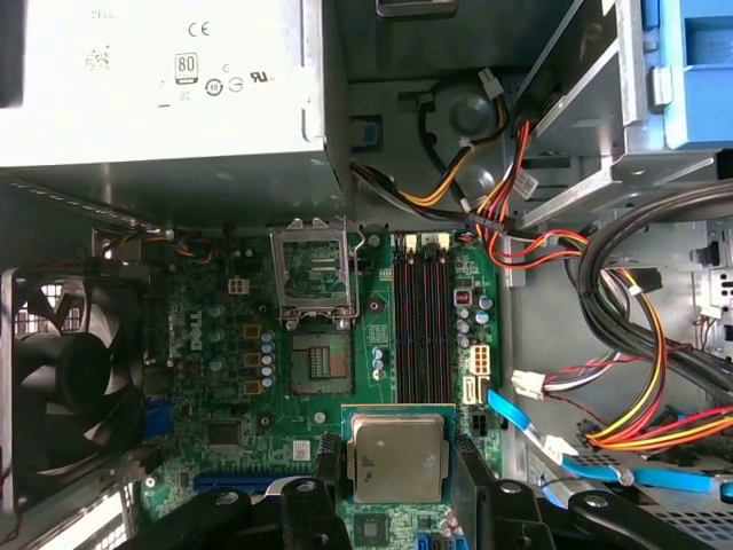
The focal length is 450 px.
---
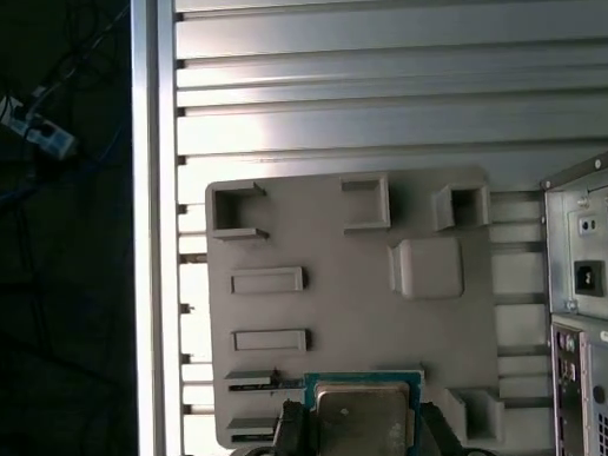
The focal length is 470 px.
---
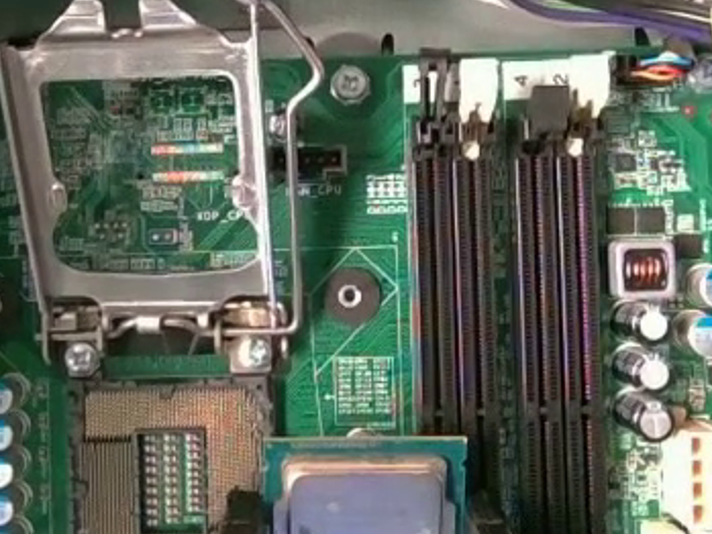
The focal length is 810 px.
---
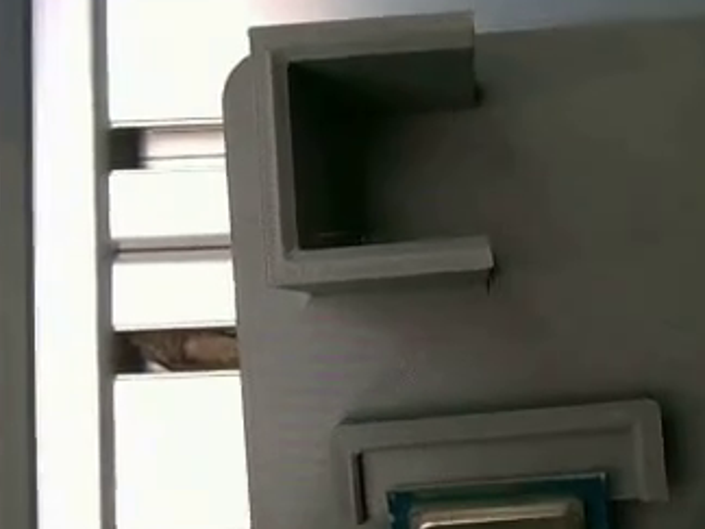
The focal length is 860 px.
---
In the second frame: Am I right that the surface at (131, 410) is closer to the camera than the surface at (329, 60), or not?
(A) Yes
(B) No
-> B
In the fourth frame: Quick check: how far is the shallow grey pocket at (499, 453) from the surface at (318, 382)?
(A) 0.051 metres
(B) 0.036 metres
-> B
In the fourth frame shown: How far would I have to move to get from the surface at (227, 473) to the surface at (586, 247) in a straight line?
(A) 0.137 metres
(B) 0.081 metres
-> B
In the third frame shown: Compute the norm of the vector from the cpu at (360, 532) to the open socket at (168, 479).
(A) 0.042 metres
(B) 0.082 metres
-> A
